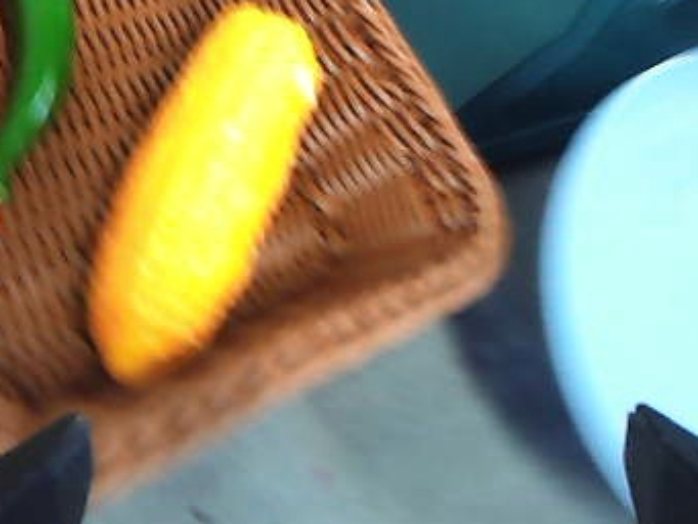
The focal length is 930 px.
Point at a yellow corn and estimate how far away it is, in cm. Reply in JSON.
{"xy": [203, 189], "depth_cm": 28.8}
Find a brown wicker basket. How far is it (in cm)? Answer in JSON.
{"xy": [389, 232], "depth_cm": 33.7}
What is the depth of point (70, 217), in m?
0.313
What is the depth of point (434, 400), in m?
0.353
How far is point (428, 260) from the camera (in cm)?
30.8
